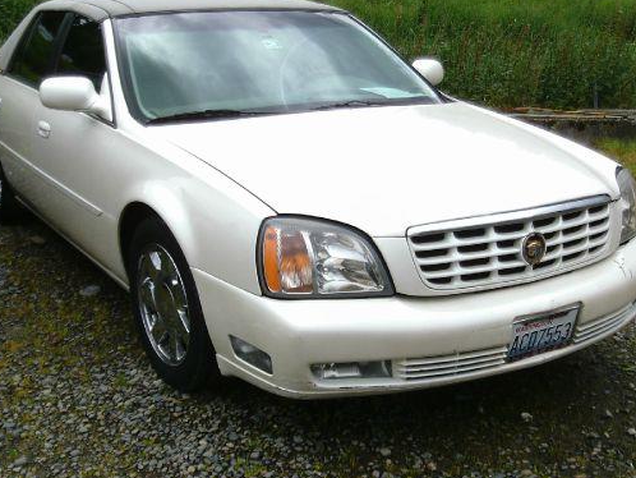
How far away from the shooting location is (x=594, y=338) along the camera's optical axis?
8.86ft

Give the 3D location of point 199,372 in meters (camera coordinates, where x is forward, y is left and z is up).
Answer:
(2.83, 0.44, -0.49)

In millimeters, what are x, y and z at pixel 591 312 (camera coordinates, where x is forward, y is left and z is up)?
(2615, -926, -248)

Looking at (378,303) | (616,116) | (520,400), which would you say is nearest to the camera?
(378,303)

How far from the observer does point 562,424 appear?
281 cm

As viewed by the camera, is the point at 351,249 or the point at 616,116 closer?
the point at 351,249

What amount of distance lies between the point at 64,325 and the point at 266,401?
1238mm

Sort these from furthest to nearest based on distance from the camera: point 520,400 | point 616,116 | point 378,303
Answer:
1. point 616,116
2. point 520,400
3. point 378,303

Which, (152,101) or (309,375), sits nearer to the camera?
(309,375)

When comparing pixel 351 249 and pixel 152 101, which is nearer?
pixel 351 249

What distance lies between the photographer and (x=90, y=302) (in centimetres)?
387

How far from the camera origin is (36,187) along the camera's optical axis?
160 inches

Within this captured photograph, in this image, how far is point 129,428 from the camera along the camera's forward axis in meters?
2.79

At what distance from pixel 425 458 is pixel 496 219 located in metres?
0.85

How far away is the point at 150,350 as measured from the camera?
124 inches

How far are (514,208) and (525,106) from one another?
570 cm

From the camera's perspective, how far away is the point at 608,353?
3.34 metres

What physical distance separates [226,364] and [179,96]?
121 cm

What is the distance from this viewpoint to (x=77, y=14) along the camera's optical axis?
3.89 meters

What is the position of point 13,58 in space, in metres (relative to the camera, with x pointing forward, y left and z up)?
(4.54, 1.80, 1.06)

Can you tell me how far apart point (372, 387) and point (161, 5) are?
7.32 feet

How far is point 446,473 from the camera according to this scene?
2.53 metres

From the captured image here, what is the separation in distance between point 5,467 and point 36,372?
2.16ft
